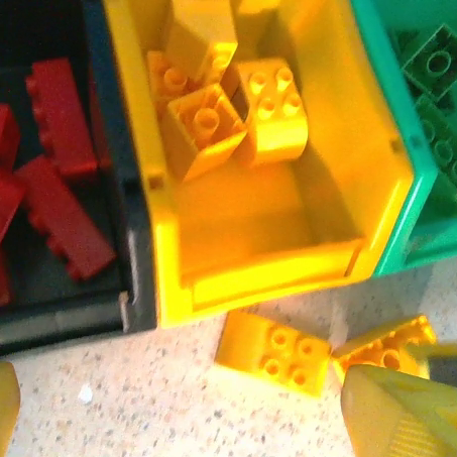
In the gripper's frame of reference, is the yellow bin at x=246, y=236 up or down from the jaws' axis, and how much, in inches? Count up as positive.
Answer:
-1.3
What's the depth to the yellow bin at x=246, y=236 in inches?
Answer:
9.3
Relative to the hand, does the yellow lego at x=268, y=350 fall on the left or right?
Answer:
right
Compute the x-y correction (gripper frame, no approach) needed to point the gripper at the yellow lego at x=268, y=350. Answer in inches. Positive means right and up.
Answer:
(+1.9, -2.9)
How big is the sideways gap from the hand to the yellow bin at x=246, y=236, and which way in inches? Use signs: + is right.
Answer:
+1.6
